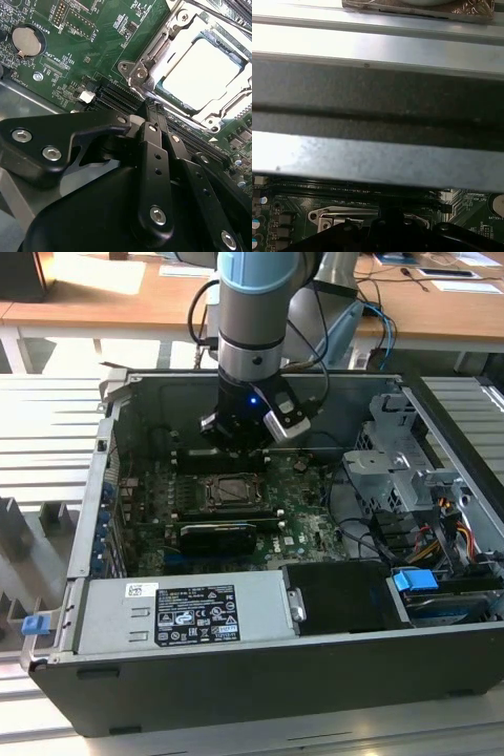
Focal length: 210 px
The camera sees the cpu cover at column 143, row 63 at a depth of 15 centimetres.
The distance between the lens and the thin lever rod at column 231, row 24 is 13 centimetres.
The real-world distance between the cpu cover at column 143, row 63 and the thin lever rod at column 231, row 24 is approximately 6 centimetres.
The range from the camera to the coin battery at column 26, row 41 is 15 centimetres.
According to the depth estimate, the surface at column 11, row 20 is 15 centimetres from the camera.
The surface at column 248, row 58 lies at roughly 14 centimetres from the camera.
